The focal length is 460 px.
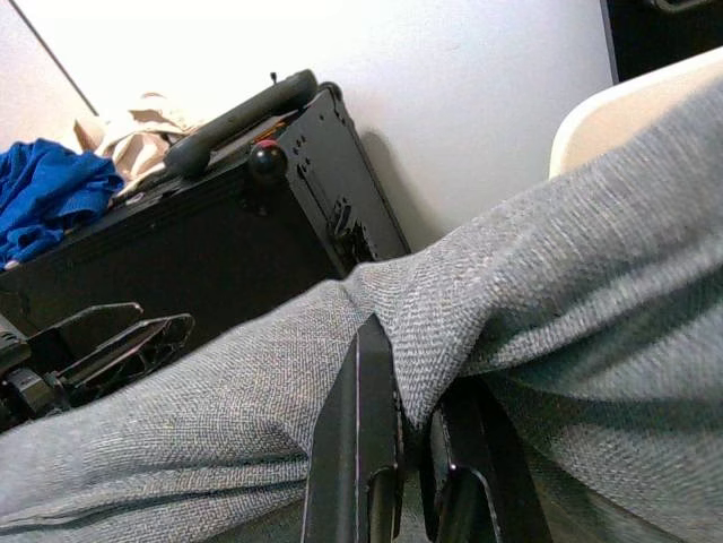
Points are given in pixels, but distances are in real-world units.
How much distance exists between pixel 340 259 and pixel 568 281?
435 millimetres

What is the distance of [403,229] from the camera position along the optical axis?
876 mm

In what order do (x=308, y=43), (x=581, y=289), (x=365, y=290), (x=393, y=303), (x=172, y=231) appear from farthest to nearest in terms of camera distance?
(x=308, y=43) > (x=172, y=231) > (x=365, y=290) > (x=393, y=303) > (x=581, y=289)

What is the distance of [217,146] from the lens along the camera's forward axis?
1.663ft

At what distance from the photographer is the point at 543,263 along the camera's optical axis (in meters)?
0.063

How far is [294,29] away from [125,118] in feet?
1.025

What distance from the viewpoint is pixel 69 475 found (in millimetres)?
110

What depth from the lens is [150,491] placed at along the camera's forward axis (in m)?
0.099

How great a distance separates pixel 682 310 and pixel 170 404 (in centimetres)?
10.3

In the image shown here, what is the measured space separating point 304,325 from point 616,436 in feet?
0.234

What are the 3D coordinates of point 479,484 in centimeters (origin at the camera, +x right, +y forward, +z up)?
(1.6, 6.5, -3.2)

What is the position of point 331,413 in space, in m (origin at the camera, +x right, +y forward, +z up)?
(-0.005, 0.074, -0.024)

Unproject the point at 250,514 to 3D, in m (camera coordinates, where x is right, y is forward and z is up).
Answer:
(-0.025, 0.098, -0.054)

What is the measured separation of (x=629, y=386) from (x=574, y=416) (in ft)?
0.037

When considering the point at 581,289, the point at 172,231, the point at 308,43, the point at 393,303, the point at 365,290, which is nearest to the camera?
the point at 581,289

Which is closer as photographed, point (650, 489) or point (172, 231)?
point (650, 489)

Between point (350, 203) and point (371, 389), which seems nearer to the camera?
point (371, 389)

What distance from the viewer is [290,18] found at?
2.235 ft

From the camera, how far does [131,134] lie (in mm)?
730

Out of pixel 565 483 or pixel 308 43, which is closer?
pixel 565 483

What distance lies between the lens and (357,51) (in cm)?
69.6

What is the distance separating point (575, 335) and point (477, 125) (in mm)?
728

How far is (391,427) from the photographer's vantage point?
0.070 metres
